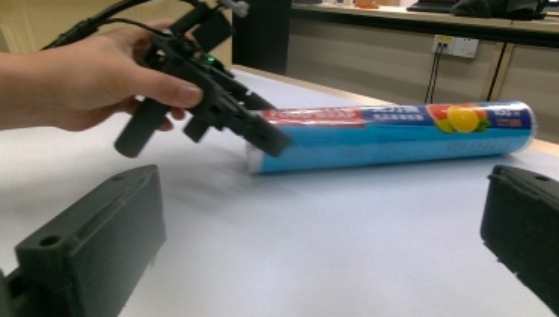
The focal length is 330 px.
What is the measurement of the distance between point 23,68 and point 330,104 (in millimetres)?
372

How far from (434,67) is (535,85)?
0.394m

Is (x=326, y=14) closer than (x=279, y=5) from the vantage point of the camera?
No

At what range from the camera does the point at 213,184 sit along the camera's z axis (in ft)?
0.990

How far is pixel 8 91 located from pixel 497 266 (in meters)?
0.346

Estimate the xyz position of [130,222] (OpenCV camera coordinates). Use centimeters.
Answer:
(-3.3, 1.4, 7.5)

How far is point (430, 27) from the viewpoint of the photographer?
140.8cm

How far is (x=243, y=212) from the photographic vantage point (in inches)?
10.52

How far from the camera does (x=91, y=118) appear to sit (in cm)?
27.0

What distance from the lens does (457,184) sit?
301 millimetres

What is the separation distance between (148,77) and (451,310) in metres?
0.245

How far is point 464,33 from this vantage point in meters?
1.310

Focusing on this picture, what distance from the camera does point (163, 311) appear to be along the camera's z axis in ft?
0.615

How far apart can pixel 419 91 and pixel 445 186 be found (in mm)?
1398

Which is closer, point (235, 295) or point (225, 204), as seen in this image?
point (235, 295)

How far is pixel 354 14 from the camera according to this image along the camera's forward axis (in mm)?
1621

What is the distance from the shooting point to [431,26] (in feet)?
4.597

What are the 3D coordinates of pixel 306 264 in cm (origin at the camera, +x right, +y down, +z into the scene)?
(1.8, 7.0, 21.6)

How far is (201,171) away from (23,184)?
0.157m

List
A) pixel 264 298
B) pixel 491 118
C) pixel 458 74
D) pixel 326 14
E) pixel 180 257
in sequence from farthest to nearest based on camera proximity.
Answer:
1. pixel 326 14
2. pixel 458 74
3. pixel 491 118
4. pixel 180 257
5. pixel 264 298

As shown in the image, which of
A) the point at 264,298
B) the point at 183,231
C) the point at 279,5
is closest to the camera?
the point at 264,298

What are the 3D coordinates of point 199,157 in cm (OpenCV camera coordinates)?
(-8.4, -0.1, 34.8)

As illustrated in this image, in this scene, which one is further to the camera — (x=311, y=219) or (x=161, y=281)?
(x=311, y=219)
